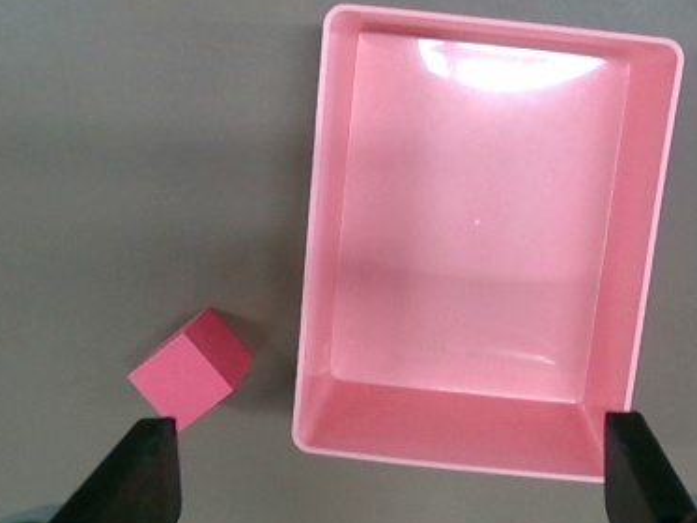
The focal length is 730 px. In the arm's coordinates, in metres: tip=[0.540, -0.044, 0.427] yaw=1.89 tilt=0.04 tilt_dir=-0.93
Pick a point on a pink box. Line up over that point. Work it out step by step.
Pink box: at (492, 152)
Spot straight below the gripper: (441, 169)
Offset right in the picture ≈ 0.041 m
Offset up in the picture ≈ 0.013 m
Picture right, in the arm's axes = (cos(yaw), sin(yaw)) = (cos(1.89), sin(1.89)) = (-0.314, 0.949)
Picture up, in the arm's axes = (-sin(yaw), cos(yaw)) = (-0.949, -0.314)
Move = offset right × picture right + offset up × picture up = 0.041 × (-0.314, 0.949) + 0.013 × (-0.949, -0.314) = (-0.025, 0.035) m
Goal = tip + move = (0.540, -0.044) + (-0.025, 0.035) = (0.515, -0.009) m
Length of the move = √((-0.025)² + 0.035²) = 0.043 m
Lined up to begin with (within 0.02 m)? 0.043 ≥ 0.02, so no
